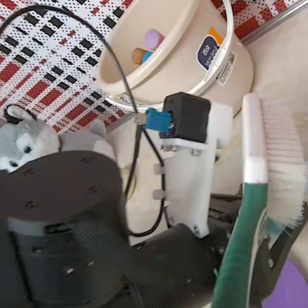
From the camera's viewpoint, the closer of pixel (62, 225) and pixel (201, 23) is pixel (62, 225).
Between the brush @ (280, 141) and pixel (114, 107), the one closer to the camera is the brush @ (280, 141).
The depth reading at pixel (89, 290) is 189 mm.
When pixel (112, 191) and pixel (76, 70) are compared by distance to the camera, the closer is pixel (112, 191).
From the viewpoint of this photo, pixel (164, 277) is 226 mm away.
